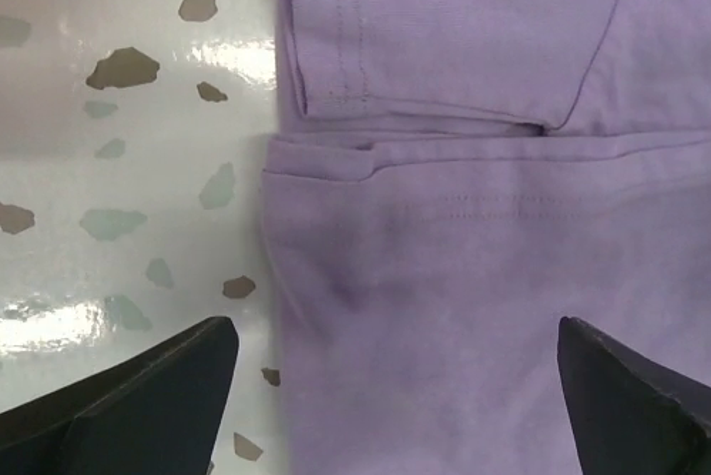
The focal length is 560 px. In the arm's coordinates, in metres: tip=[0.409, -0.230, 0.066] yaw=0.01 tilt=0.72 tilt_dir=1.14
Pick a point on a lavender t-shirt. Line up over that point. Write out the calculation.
Lavender t-shirt: at (530, 304)
Where the gripper would land: (348, 278)
Offset right in the picture ~ 0.076 m
Offset up in the picture ~ -0.019 m
Picture right, in the arm's axes = (cos(yaw), sin(yaw)) = (cos(0.01), sin(0.01)) = (1.000, 0.010)
Picture up, in the arm's axes = (-sin(yaw), cos(yaw)) = (-0.010, 1.000)
Move = offset right * picture right + offset up * picture up = 0.076 * (1.000, 0.010) + (-0.019) * (-0.010, 1.000) = (0.076, -0.018) m
Target = tip + move = (0.409, -0.230) + (0.076, -0.018) = (0.485, -0.248) m
Distance to move = sqrt(0.076**2 + (-0.018)**2) = 0.078 m
Lined up before moving (within 0.02 m)? 0.078 >= 0.02, so no
